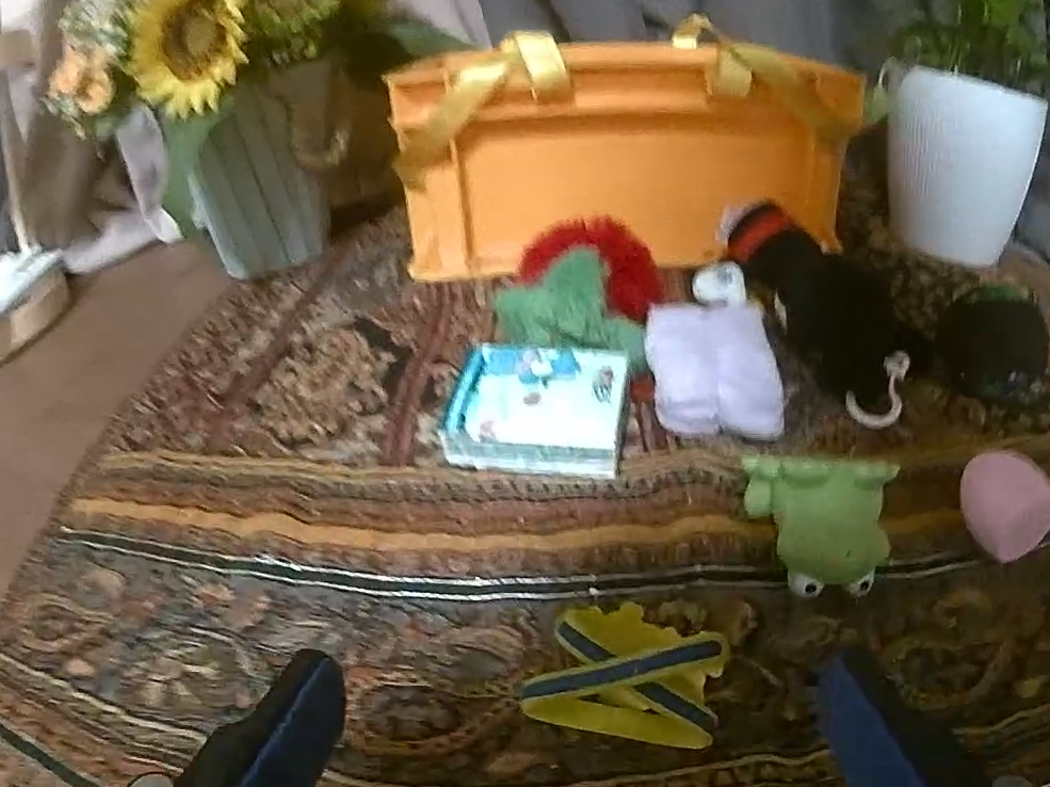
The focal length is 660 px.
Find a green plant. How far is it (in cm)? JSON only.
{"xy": [982, 25], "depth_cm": 33.2}
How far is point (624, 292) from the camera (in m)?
0.30
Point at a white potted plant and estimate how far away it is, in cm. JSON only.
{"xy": [970, 77], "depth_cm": 37.3}
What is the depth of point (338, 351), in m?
0.35
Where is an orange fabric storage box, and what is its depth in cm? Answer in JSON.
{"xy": [526, 134], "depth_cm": 34.7}
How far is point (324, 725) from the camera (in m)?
0.10
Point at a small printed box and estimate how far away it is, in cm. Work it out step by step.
Position in the image: (526, 410)
Opposite edges: (449, 403), (624, 416)
Size in pixels = √((624 - 449)² + (416 - 403)²) = 175 px
Actual size ≈ 7.0 cm
Distance from the camera = focal length · actual size / size in pixels = 660 · 7.0 / 175 = 26.4 cm
